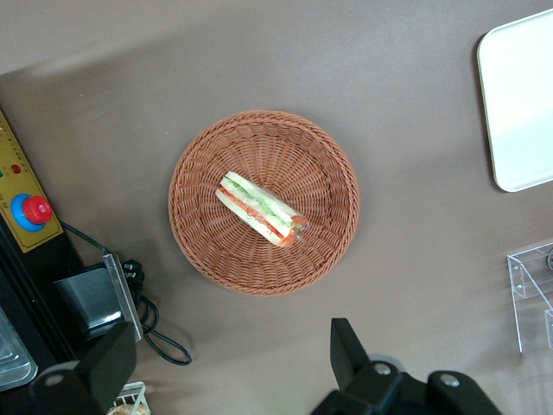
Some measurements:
Before I do anything, I need to know how wide the sandwich located at <261, 210> is. Use mm. -> The sandwich located at <261, 210> measures 55 mm across.
What's the basket located at <200, 243>'s width? Use mm. -> The span of the basket located at <200, 243> from edge to edge is 290 mm.
Judging from the image, how far is the tray located at <523, 113> from the basket located at <200, 243>? Use mm. -> A straight line from the tray located at <523, 113> to the basket located at <200, 243> would be 566 mm long.
So which is further, the basket located at <200, 243> or the sandwich located at <261, 210>? -> Between the basket located at <200, 243> and the sandwich located at <261, 210>, the one lying at greater depth is the basket.
